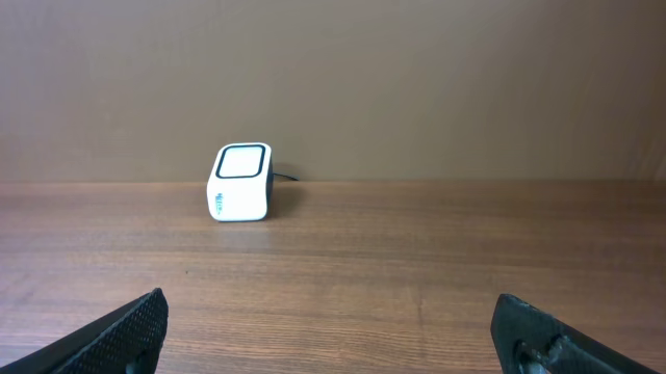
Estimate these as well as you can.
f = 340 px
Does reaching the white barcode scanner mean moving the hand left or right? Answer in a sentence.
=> It's left for the white barcode scanner.
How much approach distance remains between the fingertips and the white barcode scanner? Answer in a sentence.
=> It's 38.2 cm.
